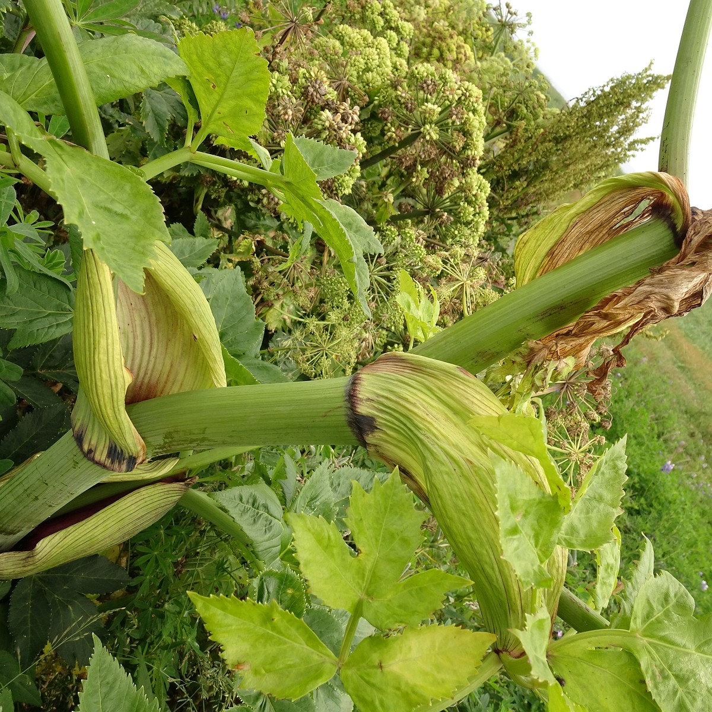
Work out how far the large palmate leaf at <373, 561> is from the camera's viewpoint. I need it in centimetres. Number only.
38.4
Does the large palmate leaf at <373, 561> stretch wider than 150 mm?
no
